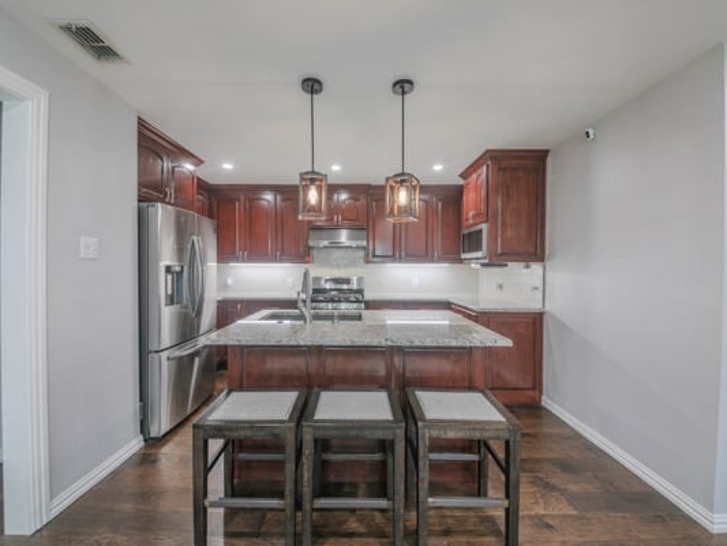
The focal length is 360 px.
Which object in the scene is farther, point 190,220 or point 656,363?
point 190,220

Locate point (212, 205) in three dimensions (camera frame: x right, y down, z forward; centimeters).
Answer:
(-196, -87, 454)

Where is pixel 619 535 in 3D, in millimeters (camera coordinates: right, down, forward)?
(1202, 1236, 1731)

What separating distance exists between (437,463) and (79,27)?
2856 millimetres

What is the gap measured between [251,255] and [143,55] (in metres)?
2.97

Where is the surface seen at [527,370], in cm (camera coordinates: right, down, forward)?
(150, 90, 335)

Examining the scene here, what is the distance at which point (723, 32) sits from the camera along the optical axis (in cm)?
172

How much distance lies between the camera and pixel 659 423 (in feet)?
6.97

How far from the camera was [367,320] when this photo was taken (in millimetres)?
2368

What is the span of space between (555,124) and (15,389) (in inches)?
145

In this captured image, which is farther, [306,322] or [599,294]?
[599,294]

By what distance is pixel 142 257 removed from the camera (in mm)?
2482

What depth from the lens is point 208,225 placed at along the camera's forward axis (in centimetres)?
322

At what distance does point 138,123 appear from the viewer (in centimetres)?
253

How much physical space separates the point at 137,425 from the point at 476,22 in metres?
3.12

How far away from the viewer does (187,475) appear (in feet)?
6.99

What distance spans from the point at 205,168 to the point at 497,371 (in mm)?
3609

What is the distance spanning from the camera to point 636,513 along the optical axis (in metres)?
1.89

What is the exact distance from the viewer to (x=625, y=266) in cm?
239

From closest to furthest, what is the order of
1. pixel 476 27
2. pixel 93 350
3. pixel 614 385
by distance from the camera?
1. pixel 476 27
2. pixel 93 350
3. pixel 614 385

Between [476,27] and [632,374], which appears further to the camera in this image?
[632,374]

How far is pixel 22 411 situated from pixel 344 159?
296cm

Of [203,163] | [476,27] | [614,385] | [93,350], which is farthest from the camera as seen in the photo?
[203,163]
